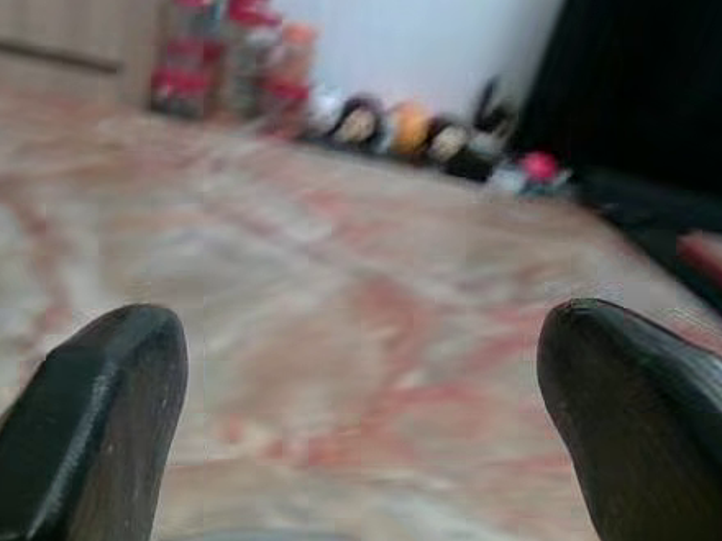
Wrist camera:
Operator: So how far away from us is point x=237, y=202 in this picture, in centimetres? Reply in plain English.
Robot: Along the camera's viewing axis, point x=237, y=202 is 61.1 cm out.
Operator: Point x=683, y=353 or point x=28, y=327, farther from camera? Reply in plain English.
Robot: As for point x=683, y=353 and point x=28, y=327, the farther away is point x=28, y=327.
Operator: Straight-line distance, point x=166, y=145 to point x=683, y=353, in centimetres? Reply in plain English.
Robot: The distance from point x=166, y=145 to point x=683, y=353 is 74.4 cm.
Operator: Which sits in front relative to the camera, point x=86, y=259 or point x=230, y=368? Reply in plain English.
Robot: Of point x=86, y=259 and point x=230, y=368, nearest the camera position is point x=230, y=368.
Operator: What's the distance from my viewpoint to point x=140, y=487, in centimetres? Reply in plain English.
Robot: The scene depth at point x=140, y=487 is 7.8 cm.
